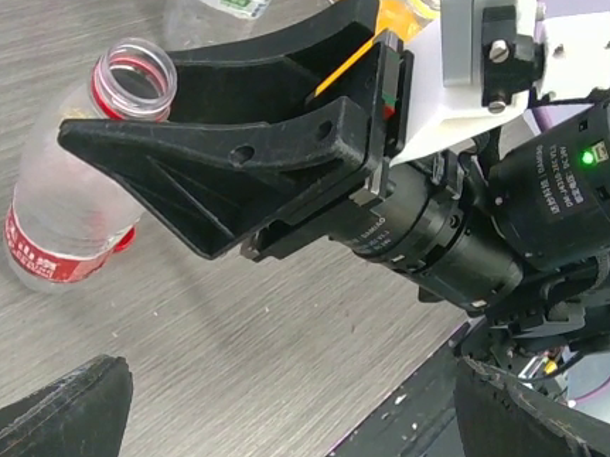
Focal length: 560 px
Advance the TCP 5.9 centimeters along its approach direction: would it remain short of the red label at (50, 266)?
yes

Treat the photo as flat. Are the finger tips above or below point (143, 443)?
above

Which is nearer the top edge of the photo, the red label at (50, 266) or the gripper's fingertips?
the red label at (50, 266)

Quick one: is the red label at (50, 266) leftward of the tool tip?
yes

